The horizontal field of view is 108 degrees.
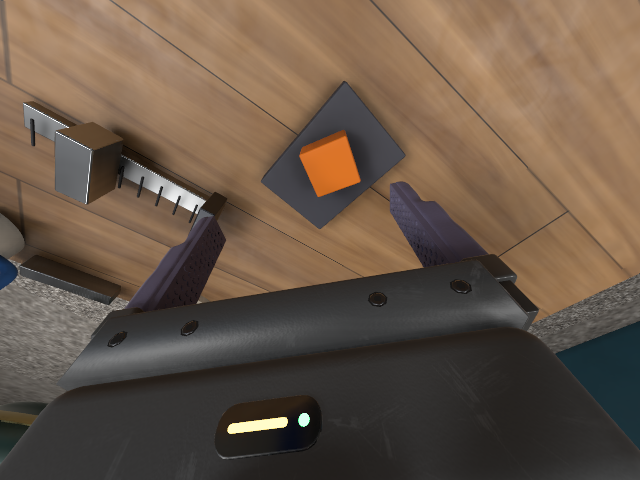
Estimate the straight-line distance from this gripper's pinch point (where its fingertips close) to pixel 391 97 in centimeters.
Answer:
18.4

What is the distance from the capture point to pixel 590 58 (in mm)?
224

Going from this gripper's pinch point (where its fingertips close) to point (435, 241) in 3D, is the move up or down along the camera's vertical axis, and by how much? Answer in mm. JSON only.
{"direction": "down", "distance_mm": 18}

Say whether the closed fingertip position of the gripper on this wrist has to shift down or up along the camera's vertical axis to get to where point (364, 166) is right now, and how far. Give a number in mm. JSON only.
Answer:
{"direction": "up", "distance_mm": 67}

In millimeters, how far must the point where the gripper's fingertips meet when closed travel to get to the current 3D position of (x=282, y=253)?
233

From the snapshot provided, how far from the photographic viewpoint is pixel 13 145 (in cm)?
28.4

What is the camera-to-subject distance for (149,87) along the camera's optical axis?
24.5 cm

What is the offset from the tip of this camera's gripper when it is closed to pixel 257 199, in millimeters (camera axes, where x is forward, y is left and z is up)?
(169, 75, 38)

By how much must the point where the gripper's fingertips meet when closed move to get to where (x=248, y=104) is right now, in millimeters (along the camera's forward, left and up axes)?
(101, 66, 129)

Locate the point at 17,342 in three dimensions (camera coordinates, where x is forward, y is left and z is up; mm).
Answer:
(2201, 2844, -964)

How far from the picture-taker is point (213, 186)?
0.310m

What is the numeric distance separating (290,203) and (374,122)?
0.133 metres

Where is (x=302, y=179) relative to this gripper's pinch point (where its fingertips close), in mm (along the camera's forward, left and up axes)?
(127, 10, 55)

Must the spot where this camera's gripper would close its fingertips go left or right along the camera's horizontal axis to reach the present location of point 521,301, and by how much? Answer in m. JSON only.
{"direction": "right", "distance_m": 0.068}

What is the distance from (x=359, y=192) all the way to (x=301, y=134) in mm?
95

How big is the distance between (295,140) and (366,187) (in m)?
0.098

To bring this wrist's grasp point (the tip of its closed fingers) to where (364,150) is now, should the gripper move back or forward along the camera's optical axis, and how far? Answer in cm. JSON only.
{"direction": "forward", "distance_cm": 10.6}

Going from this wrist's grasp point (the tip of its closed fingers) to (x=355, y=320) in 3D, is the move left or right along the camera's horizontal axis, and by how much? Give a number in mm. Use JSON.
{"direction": "right", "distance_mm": 19}

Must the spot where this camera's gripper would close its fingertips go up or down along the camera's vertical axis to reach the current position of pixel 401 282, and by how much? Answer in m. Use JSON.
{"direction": "down", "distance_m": 0.029}

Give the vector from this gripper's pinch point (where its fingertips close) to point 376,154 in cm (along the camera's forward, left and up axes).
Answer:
(10.8, -7.3, 7.8)
